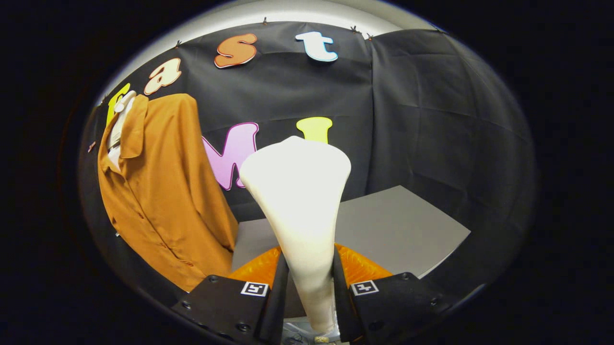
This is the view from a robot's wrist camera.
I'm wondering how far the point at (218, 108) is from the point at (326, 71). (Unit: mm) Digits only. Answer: 532
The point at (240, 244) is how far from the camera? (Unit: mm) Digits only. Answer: 307
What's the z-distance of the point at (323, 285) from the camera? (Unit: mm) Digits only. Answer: 105
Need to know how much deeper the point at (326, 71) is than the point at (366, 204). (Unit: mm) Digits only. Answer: 170
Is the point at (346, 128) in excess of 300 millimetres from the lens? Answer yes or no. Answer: Yes
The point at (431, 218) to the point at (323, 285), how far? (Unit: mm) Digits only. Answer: 350
